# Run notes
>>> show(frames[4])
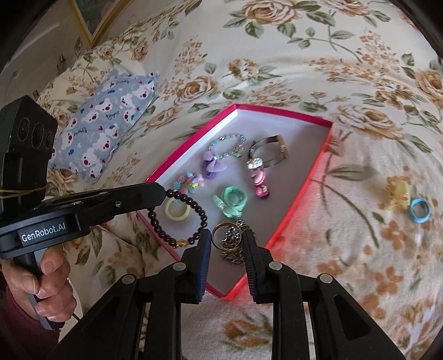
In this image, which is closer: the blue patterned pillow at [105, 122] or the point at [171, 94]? The blue patterned pillow at [105, 122].
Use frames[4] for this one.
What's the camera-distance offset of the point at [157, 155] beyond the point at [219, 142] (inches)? 2.5 inches.
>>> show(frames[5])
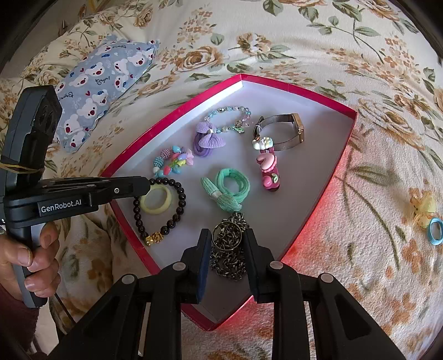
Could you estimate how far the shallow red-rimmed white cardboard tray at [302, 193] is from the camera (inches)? 5.6 inches.
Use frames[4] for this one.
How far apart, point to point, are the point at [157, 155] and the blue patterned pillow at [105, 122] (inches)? 14.2 inches.
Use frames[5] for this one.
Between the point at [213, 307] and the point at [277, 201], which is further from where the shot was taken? The point at [277, 201].
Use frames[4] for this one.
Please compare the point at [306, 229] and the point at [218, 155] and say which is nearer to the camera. The point at [306, 229].
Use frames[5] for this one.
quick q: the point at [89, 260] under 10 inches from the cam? Yes.
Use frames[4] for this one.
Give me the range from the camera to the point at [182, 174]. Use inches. 11.2 inches.
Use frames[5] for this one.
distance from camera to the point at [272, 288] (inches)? 2.8 inches.
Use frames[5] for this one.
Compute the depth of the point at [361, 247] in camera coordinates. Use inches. 4.0 inches.
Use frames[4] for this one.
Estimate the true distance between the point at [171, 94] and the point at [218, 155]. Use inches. 18.9 inches.
